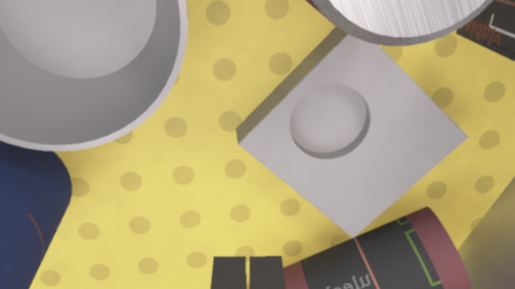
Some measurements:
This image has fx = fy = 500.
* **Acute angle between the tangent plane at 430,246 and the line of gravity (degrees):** 39
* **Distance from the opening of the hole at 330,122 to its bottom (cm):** 0.8
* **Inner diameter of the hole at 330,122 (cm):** 4.4
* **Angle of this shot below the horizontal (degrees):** 64
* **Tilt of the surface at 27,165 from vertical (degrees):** 0
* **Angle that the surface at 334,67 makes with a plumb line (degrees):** 90
